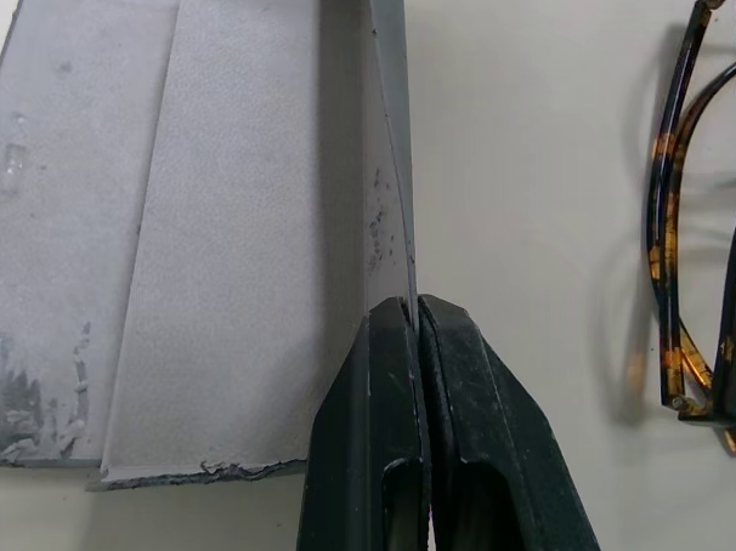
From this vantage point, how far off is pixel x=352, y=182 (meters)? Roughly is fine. 0.12 m
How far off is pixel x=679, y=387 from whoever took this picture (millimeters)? 110 mm
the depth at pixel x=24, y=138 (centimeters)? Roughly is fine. 12 cm
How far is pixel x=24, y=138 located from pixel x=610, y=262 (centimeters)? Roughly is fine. 15 cm
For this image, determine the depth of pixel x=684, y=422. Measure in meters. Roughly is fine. 0.11 m
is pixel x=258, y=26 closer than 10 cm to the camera No
